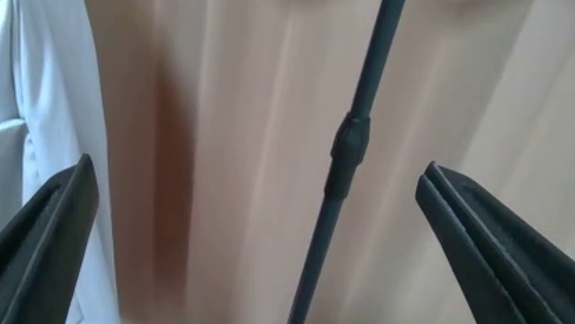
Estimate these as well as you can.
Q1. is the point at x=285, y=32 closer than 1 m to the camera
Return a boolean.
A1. True

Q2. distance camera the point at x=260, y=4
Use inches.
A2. 25.4 in

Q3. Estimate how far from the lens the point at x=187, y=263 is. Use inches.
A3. 34.7 in

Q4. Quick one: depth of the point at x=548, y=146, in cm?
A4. 67.0 cm

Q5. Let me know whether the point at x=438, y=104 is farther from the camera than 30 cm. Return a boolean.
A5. True

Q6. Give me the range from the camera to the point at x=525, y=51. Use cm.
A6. 62.8 cm

